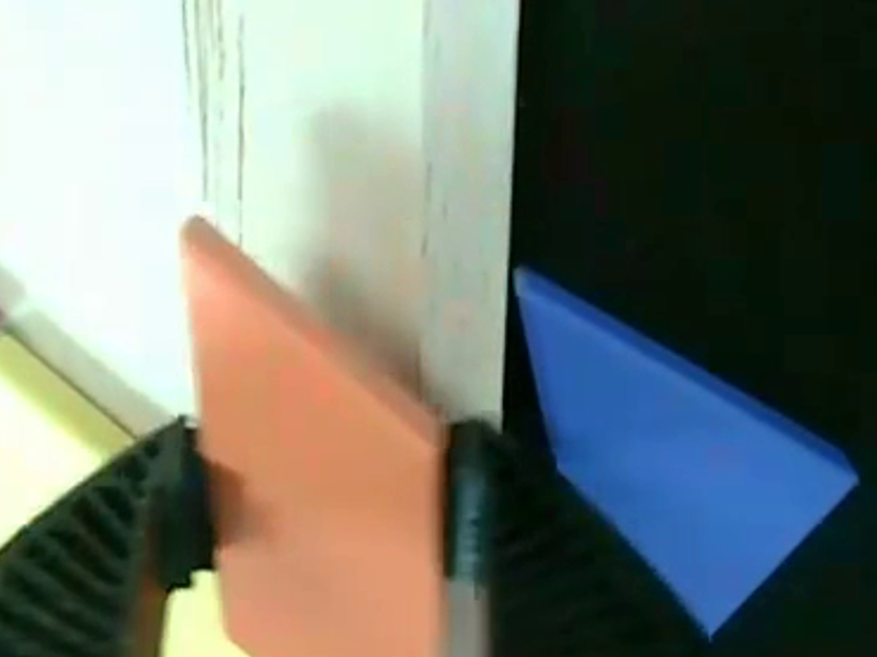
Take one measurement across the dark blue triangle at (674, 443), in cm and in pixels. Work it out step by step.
True size ~ 4.9 cm
Endpoints: (514, 283), (787, 557)
Size in the image = sqrt((787 - 514)**2 + (557 - 283)**2) = 387 px
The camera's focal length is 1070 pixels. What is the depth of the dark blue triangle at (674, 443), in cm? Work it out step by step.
Distance from the camera = focal length * true size / size in the image = 1070 * 4.9 / 387 = 13.5 cm
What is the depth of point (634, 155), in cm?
12.4
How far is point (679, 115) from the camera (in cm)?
12.1
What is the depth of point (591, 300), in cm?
13.0
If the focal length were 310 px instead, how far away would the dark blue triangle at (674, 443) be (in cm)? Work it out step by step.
Distance from the camera = focal length * true size / size in the image = 310 * 4.9 / 387 = 3.9 cm
